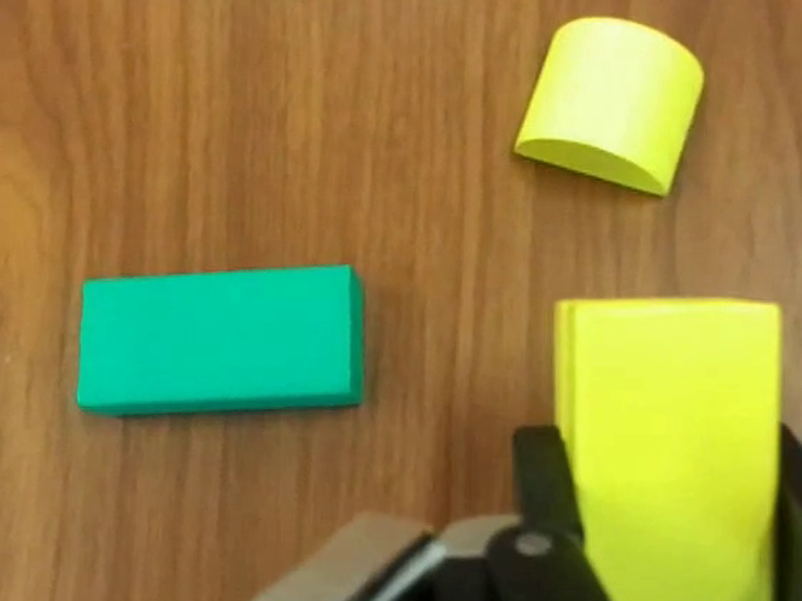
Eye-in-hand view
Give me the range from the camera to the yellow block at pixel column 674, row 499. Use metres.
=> 0.152 metres, roughly.
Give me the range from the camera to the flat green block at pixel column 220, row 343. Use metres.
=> 0.219 metres, roughly.
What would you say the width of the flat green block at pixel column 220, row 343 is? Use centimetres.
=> About 3.0 centimetres.
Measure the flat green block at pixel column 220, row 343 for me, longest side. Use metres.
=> Somewhere around 0.061 metres.
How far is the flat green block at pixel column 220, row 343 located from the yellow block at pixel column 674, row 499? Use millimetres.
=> Close to 110 millimetres.
